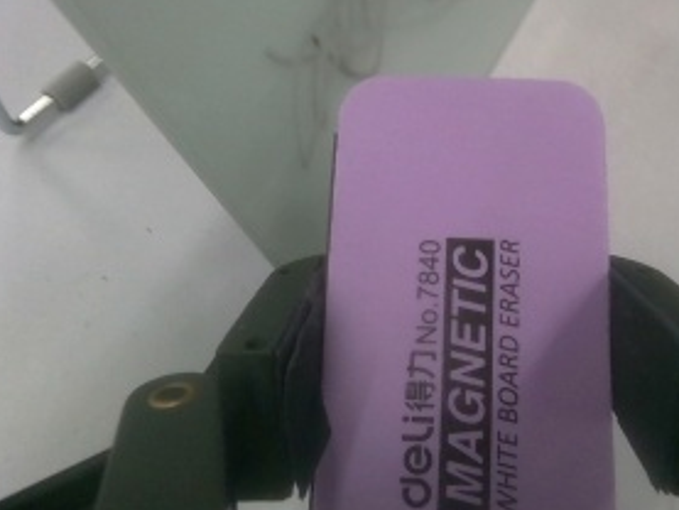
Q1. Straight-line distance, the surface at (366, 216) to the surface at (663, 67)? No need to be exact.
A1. From the surface at (366, 216) to the surface at (663, 67) it is 8 inches.

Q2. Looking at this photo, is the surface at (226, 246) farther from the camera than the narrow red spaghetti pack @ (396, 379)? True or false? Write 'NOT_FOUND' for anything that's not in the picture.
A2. NOT_FOUND

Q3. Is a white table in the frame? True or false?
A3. True.

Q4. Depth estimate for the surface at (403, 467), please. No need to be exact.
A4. From where the picture was taken, the surface at (403, 467) is about 3 inches away.

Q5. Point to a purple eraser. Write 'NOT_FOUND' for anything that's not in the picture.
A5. (466, 324)

